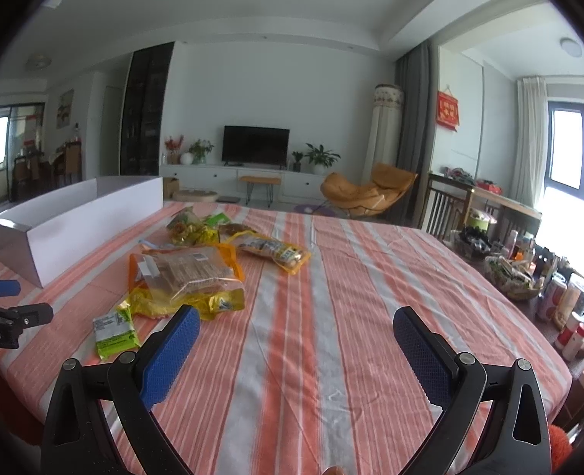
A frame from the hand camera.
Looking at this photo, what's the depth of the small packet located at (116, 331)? 0.6 ft.
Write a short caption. Several colourful packets lie on a striped surface beside a white box in a bright living room.
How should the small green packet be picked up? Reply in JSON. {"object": "small green packet", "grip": "pinch gently across its sides", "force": "light", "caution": "avoid crushing or tearing it"}
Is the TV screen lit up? No, it's dark.
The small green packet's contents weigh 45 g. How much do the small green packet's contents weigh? The small green packet's contents weigh 45 g.
